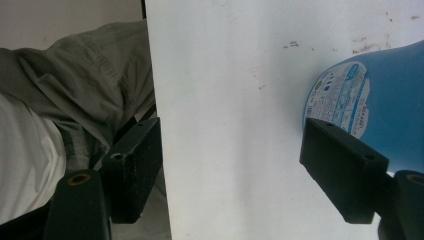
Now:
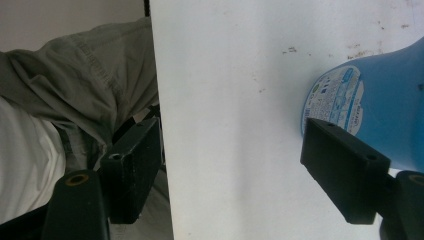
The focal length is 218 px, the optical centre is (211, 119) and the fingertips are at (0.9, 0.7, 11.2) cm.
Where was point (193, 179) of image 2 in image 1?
[191, 179]
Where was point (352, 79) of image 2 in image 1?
[357, 76]
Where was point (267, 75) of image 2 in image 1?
[267, 71]
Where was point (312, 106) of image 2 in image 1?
[314, 104]
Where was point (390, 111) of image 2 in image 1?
[398, 113]
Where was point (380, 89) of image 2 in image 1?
[388, 88]
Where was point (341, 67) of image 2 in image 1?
[346, 63]
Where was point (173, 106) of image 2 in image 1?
[170, 104]
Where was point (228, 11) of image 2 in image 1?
[227, 3]
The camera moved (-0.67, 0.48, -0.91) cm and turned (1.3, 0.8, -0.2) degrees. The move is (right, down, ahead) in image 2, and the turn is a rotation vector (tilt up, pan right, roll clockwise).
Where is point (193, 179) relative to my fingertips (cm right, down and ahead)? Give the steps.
In image 1: (191, 179)
Lens distortion: small
Without the rotation = (191, 179) rotated by (-1.3, -0.8, 0.2) degrees = (188, 184)
Parallax in x = 188 - 193 = -5 px, too small to triangulate
Depth ≈ 25.2 cm
Right of the camera = (x - centre x) × depth / focal length = (193 - 211) × 25.2 / 218 = -2.1 cm
Down from the camera = (y - centre y) × depth / focal length = (179 - 119) × 25.2 / 218 = 6.9 cm
From the fingertips = (right, down, depth) - fingertips = (-2.1, 6.9, 25.2) - (0.9, 0.7, 11.2) = (-3.0, 6.2, 14.0) cm
Between the fingers? no
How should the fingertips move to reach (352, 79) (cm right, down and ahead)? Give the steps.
In image 1: (357, 76)
Lens distortion: small
Without the rotation = (357, 76) rotated by (-1.3, -0.8, 0.2) degrees = (352, 82)
Parallax in y = 82 - 79 = 3 px, too small to triangulate
Depth ≈ 16.3 cm
Right of the camera = (x - centre x) × depth / focal length = (352 - 211) × 16.3 / 218 = 10.5 cm
Down from the camera = (y - centre y) × depth / focal length = (79 - 119) × 16.3 / 218 = -3.0 cm
From the fingertips = (right, down, depth) - fingertips = (10.5, -3.0, 16.3) - (0.9, 0.7, 11.2) = (9.6, -3.7, 5.1) cm
Between the fingers? no
